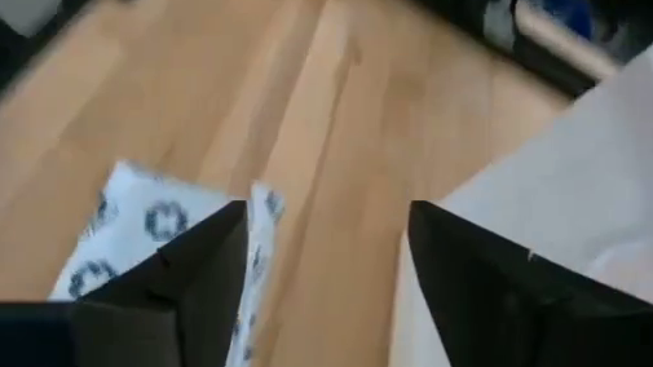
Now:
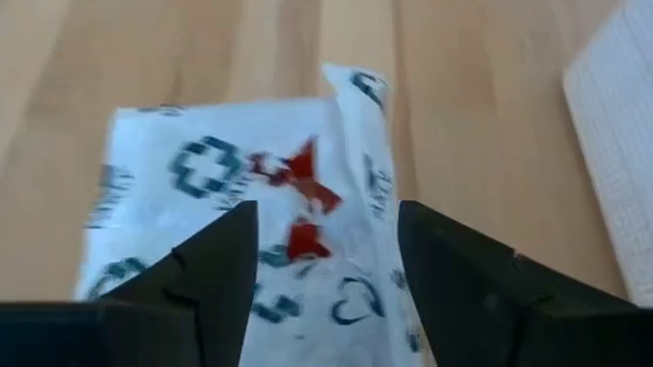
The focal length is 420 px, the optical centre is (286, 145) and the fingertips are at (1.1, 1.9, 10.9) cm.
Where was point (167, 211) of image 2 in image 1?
[133, 241]
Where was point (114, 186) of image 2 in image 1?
[103, 215]
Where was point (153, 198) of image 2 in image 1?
[127, 231]
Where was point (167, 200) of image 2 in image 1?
[135, 235]
